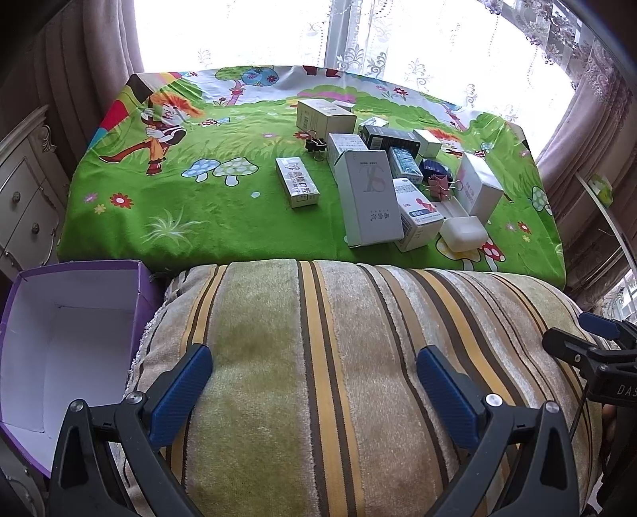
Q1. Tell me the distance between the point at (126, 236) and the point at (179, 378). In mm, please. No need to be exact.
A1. About 210 millimeters.

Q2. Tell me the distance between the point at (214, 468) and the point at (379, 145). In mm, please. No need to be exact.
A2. About 379 millimeters.

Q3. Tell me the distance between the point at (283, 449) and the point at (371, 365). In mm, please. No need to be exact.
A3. About 53 millimeters.

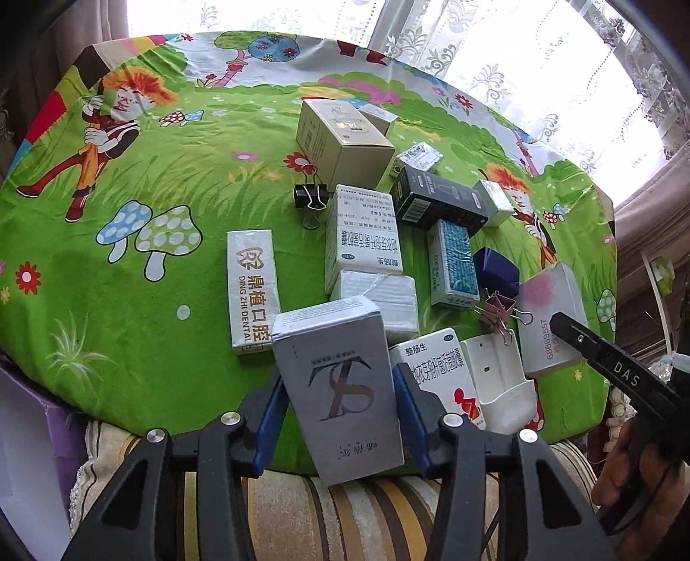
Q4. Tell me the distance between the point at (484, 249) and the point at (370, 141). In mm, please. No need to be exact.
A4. About 136 millimeters.

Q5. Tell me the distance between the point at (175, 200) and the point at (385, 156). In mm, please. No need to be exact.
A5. About 180 millimeters.

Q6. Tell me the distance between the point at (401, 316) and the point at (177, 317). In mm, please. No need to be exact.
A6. About 136 millimeters.

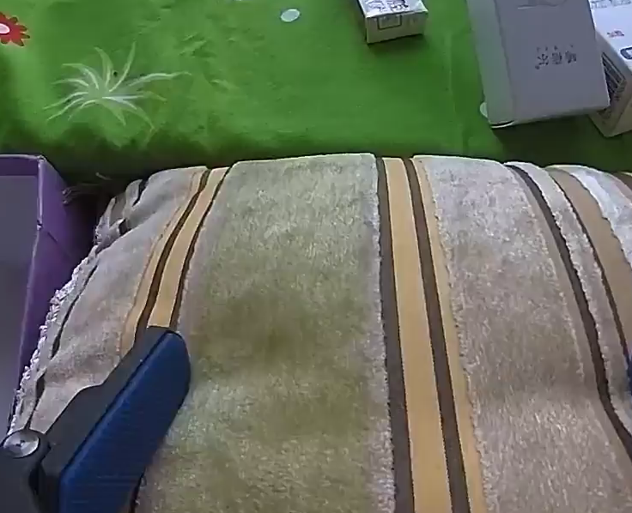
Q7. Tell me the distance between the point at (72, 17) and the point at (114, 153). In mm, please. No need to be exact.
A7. About 112 millimeters.

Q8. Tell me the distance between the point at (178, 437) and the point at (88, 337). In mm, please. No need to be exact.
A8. About 38 millimeters.

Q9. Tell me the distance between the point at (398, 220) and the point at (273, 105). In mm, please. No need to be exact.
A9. About 116 millimeters.

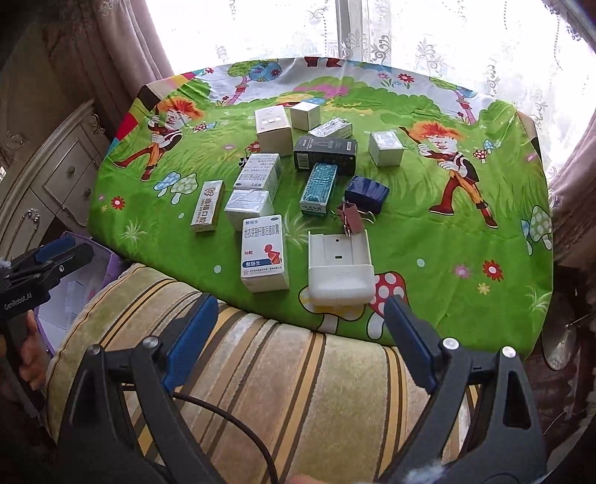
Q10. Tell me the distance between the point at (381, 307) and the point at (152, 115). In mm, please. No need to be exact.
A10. About 605 millimeters.

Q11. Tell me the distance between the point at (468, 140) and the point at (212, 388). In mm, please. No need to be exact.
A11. About 548 millimeters.

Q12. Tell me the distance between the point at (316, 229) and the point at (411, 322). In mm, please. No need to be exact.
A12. About 192 millimeters.

